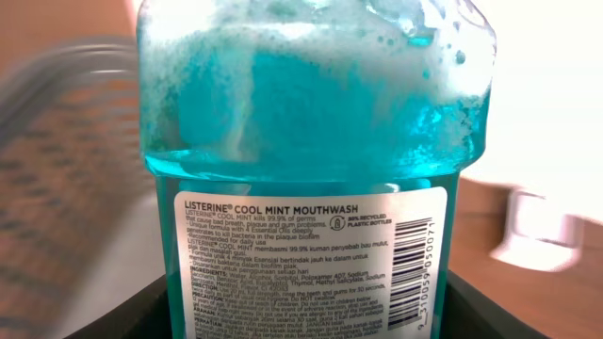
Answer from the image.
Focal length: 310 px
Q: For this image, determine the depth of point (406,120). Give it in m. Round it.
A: 0.06 meters
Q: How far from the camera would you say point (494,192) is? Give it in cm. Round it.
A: 64 centimeters
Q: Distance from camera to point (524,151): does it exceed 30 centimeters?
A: yes
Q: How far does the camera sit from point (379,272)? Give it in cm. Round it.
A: 6 centimeters
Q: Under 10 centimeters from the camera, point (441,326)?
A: yes
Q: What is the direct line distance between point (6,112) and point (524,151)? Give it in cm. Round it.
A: 69 centimeters
